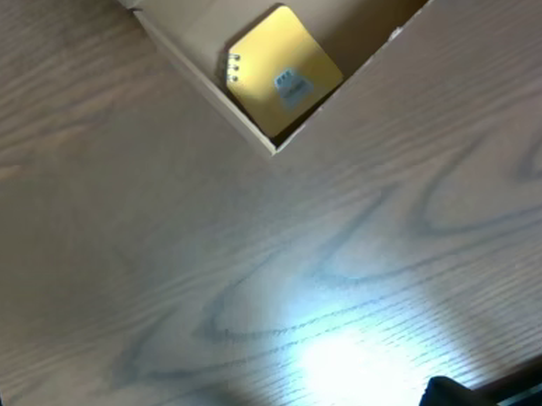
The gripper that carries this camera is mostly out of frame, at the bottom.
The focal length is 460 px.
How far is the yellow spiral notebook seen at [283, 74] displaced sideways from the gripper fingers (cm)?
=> I'd say 6.5 centimetres to the right.
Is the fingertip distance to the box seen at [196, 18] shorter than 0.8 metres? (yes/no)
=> Yes.
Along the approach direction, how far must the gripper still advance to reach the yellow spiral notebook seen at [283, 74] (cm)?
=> The yellow spiral notebook seen at [283, 74] is 33.0 centimetres ahead.
